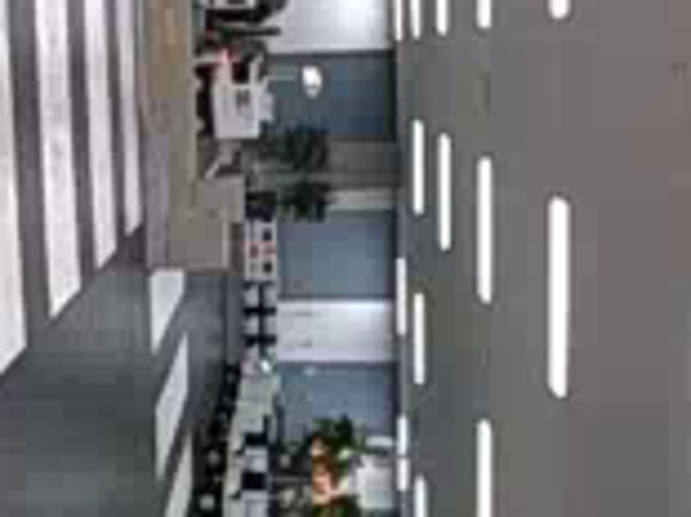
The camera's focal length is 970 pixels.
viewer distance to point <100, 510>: 5.00 m
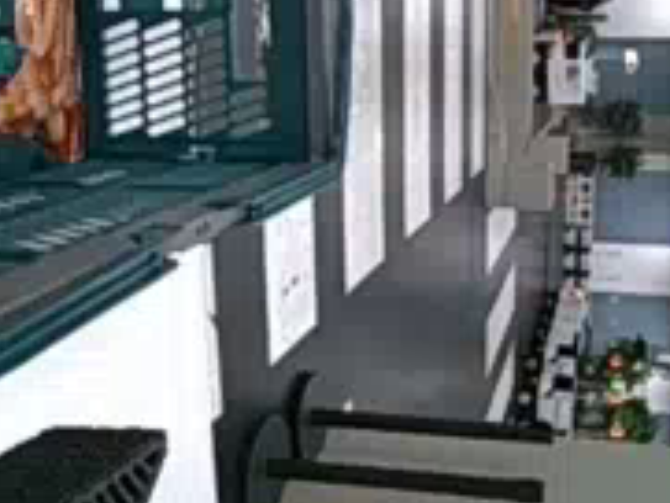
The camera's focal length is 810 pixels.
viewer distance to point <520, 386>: 9.30 m
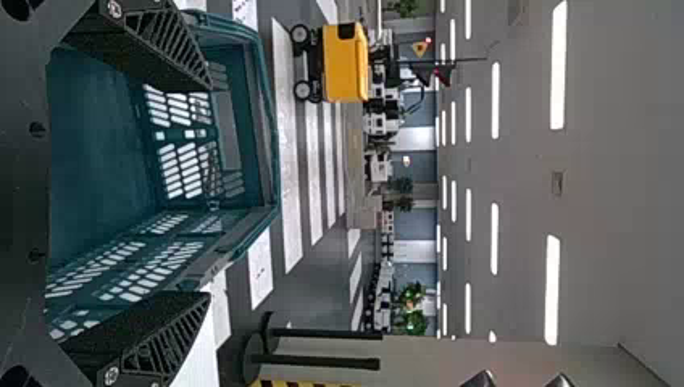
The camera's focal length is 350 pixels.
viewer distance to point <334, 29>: 3.30 m
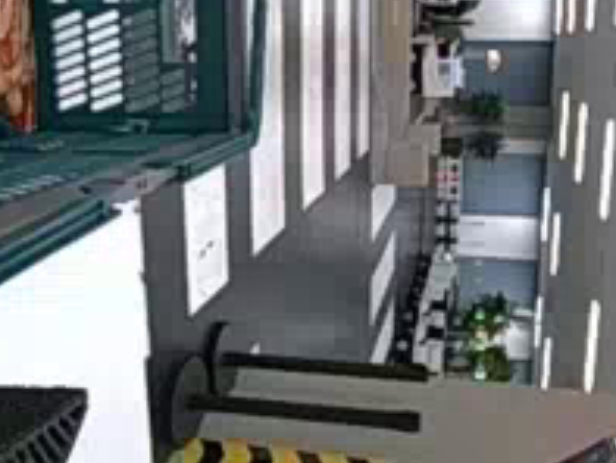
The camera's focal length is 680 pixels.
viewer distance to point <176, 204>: 2.45 m
